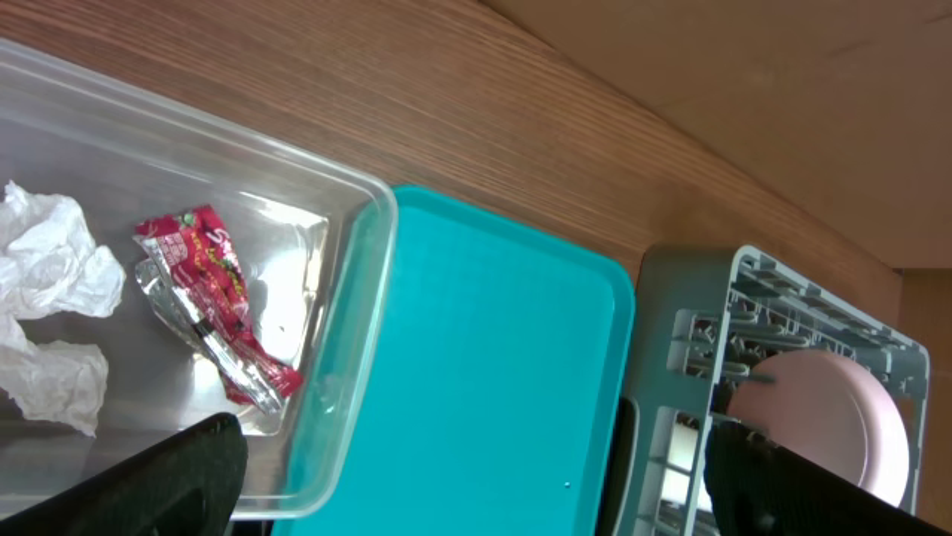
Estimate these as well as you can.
[request] How far forward must the end effector still travel before its fingertips draw even with the red wrapper, in cm? Reply in plain English.
[reply] Along the gripper's pointing direction, the red wrapper lies ahead of the fingertips by 19.3 cm.
[request] What is the remaining forward travel for the fingers to reach the tissue near [61, 274], in cm? Reply in plain English.
[reply] Measured along the approach axis, the fingertips are short of the tissue near [61, 274] by 16.3 cm.
[request] do i go right to grab the tissue near [61, 274]?
[reply] no
